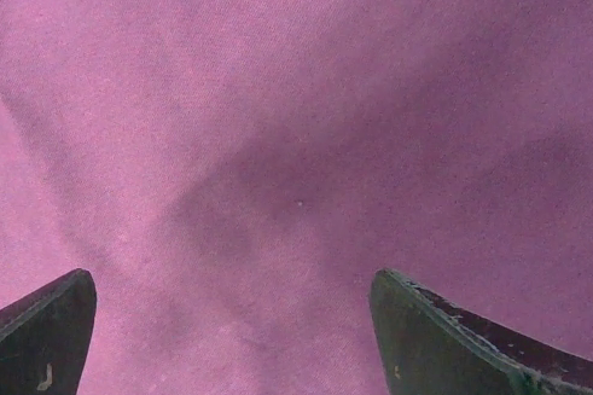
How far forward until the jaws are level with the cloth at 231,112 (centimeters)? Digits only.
5.9
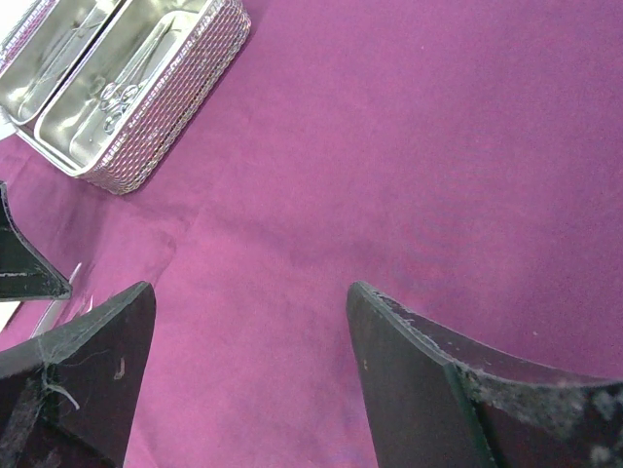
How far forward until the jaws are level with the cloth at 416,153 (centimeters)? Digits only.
16.7
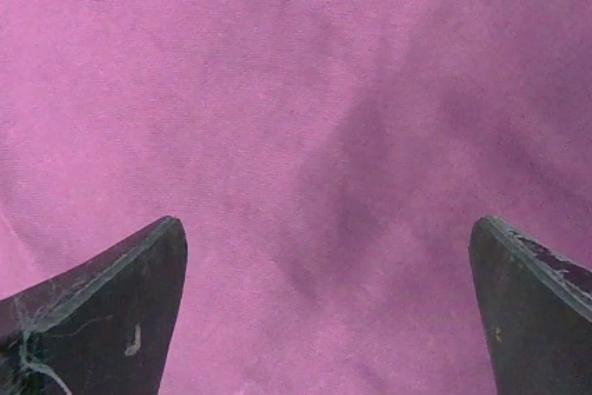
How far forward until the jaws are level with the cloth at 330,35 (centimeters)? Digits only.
10.6
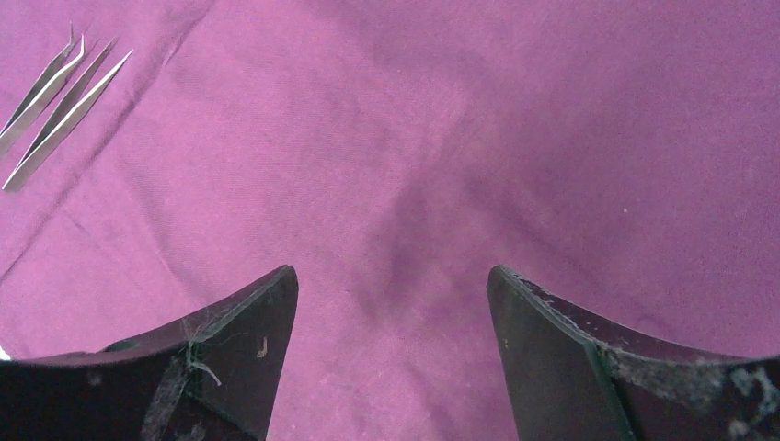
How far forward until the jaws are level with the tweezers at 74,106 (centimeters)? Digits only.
15.3
